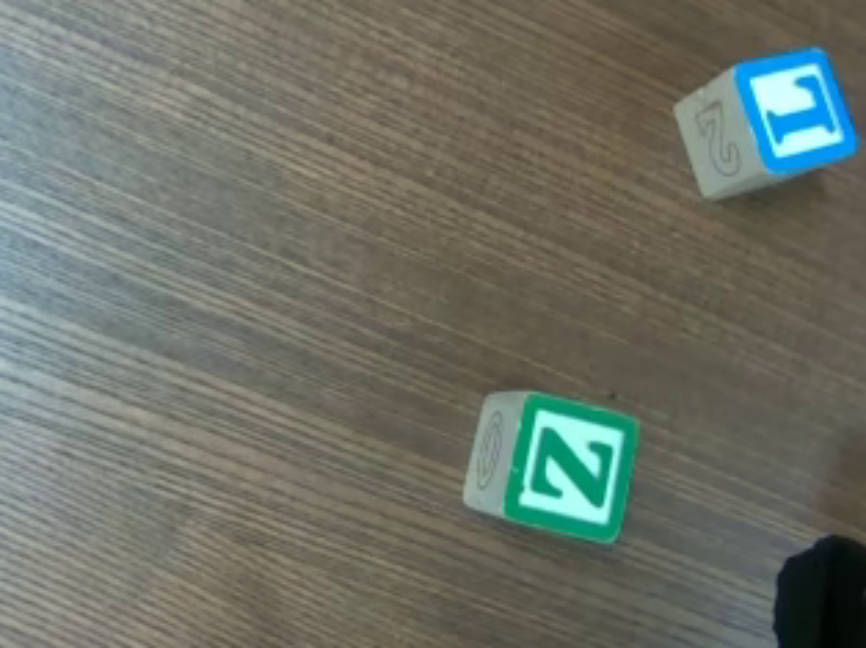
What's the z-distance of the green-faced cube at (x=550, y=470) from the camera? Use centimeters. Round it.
21 cm
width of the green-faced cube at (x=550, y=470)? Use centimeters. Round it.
4 cm
